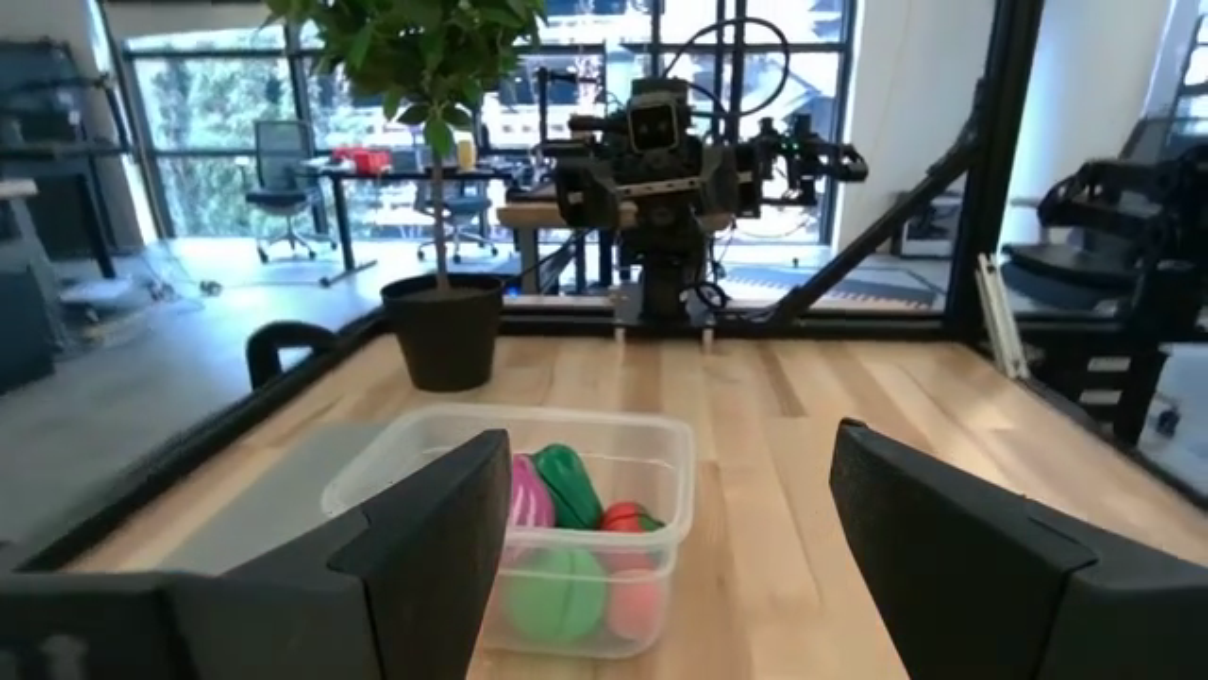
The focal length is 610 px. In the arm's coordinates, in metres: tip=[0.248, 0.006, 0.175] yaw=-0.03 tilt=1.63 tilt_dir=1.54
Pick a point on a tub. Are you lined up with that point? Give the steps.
Tub: at (535, 510)
Spot straight below the gripper: below the picture
Gap right in the picture ≈ -0.046 m
Gap up in the picture ≈ 0.148 m
Picture right, in the arm's axes = (cos(yaw), sin(yaw)) = (cos(-0.03), sin(-0.03)) = (1.000, -0.030)
Picture up, in the arm's axes = (-sin(yaw), cos(yaw)) = (0.030, 1.000)
Move = gap right × picture right + gap up × picture up = -0.046 × (1.000, -0.030) + 0.148 × (0.030, 1.000) = (-0.042, 0.149) m
Goal = tip + move = (0.248, 0.006) + (-0.042, 0.149) = (0.206, 0.155) m
Length of the move = √((-0.042)² + 0.149²) = 0.155 m
Lined up (within 0.02 m)? 0.155 ≥ 0.02, so no
